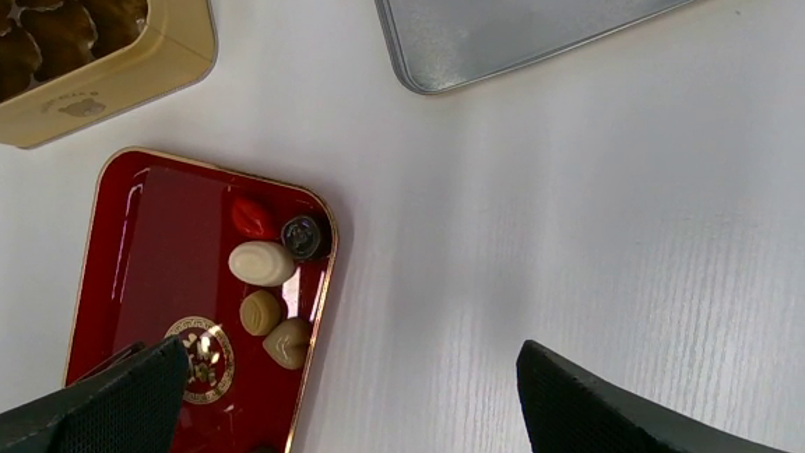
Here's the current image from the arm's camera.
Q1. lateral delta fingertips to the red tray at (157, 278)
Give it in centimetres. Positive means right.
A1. -12.8

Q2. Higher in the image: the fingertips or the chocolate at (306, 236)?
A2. The chocolate at (306, 236)

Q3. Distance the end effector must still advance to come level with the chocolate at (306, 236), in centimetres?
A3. 12.9

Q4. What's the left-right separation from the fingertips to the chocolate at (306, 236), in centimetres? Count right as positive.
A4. -2.7

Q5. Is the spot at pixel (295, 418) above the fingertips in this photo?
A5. Nope

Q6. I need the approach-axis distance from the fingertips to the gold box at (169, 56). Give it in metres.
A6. 0.205

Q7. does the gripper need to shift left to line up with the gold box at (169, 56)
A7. Yep

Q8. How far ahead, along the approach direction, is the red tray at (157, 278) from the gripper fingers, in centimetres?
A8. 14.5

